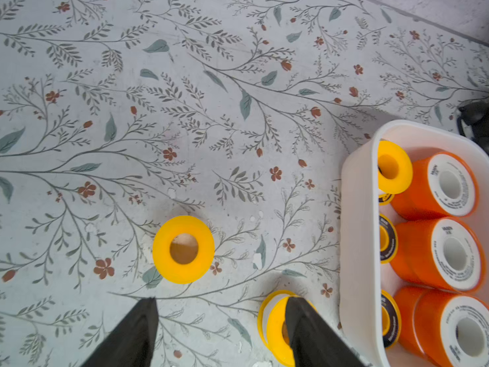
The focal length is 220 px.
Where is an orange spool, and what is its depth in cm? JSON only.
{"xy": [441, 193], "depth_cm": 24.0}
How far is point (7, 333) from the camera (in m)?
0.189
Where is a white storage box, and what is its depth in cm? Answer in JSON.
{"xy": [366, 276], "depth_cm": 19.9}
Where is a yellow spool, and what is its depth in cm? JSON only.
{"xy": [180, 273], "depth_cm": 20.1}
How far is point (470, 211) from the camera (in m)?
0.240
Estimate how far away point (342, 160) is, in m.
0.285
